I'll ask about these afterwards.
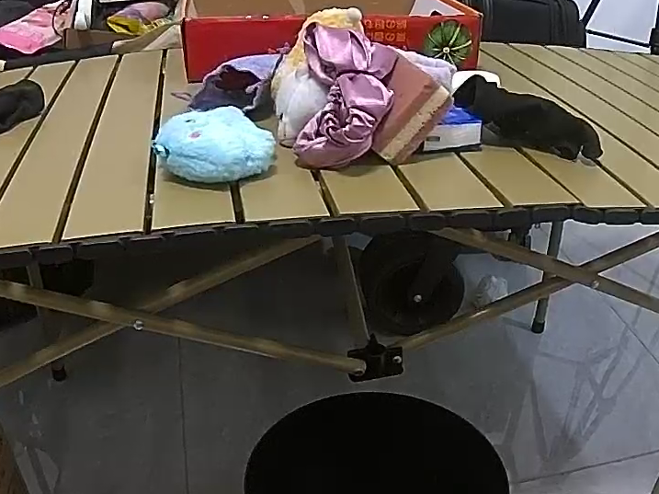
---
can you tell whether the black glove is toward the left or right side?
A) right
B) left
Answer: A) right
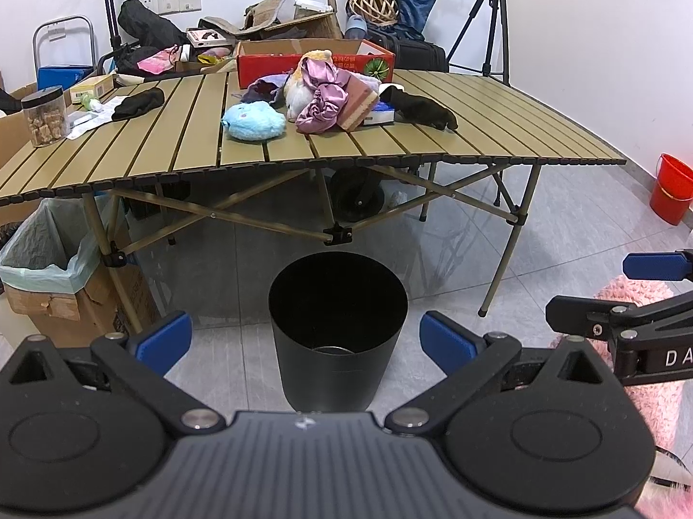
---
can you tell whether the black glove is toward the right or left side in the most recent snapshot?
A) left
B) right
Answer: A) left
